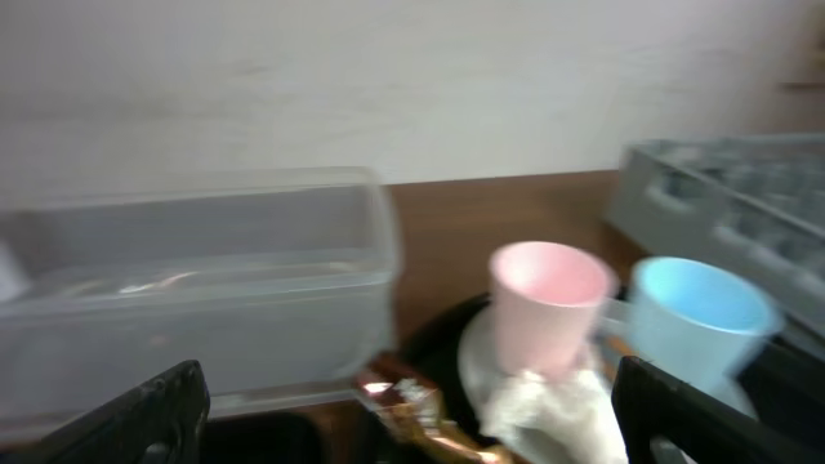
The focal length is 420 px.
> Quick check: is the pink cup @ (x=554, y=282) narrow enough for fingers that open to 5 centimeters?
Nope
> Keeping the camera still, which direction would the pink cup @ (x=554, y=282) have to move to be centred left-to-right in the image? Answer left or right.
left
> Express, in the camera's frame, the shift needed to bring the pink cup @ (x=554, y=282) to the location of the light-blue cup @ (x=672, y=334): left/right, up/down, forward/back. In cm, please. Positive means left and down and forward.
-5.5, 2.6, -5.8
